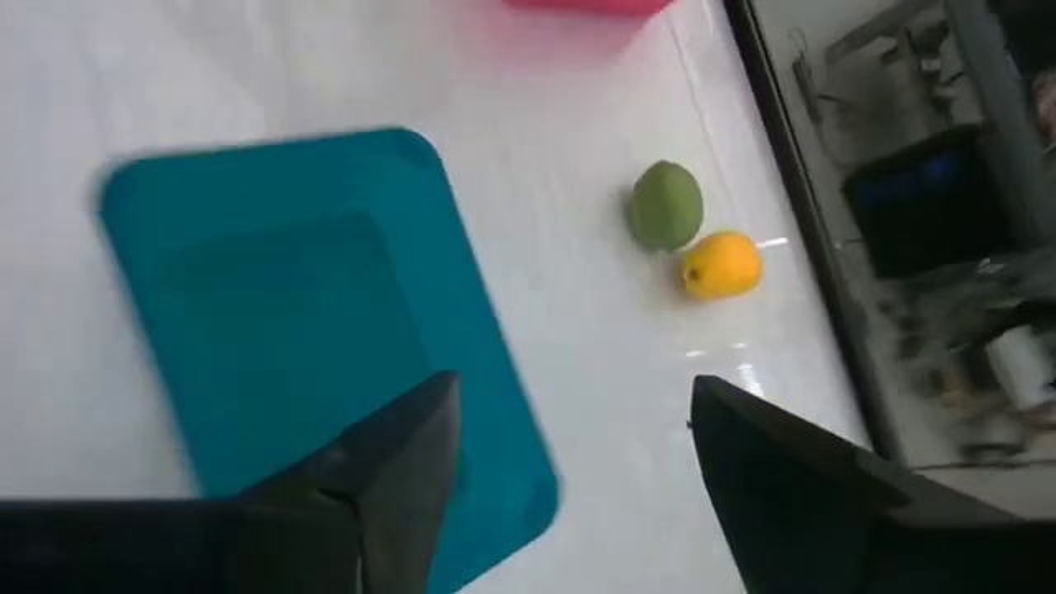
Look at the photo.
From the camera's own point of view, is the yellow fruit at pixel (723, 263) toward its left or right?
Right.
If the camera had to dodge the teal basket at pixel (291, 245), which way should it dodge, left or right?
Right.
